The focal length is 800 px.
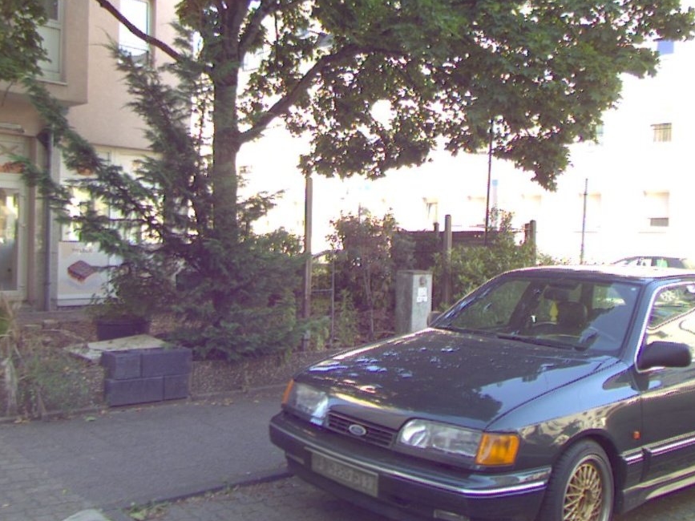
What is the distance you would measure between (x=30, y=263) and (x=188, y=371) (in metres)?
9.01

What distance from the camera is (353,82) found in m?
13.3

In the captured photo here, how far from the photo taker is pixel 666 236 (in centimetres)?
3016

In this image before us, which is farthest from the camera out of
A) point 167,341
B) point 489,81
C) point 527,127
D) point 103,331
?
point 527,127

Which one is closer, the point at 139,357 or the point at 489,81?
the point at 139,357

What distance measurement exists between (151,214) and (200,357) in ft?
4.32

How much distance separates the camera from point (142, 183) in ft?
20.8

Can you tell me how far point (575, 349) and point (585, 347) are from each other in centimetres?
16

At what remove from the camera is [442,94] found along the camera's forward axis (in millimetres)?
12496

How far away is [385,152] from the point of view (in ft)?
48.5

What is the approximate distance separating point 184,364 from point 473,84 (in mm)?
4703

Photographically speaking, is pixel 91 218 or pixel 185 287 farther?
pixel 185 287

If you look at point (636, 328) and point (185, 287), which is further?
point (185, 287)

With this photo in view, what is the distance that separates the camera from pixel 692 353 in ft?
15.7

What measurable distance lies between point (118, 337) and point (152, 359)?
768 millimetres

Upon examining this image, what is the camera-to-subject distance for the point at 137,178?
6312 mm

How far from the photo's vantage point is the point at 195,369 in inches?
274

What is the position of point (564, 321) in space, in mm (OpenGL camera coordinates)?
(1276, -343, -4843)

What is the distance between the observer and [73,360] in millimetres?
6349

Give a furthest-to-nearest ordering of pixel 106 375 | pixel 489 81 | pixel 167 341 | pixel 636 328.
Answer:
pixel 489 81 > pixel 167 341 > pixel 106 375 > pixel 636 328

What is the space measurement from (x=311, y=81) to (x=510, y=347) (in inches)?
324

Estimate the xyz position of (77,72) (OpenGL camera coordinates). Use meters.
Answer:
(-4.84, 3.24, -13.85)

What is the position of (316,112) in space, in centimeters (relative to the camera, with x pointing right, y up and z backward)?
(-57, 255, -1422)
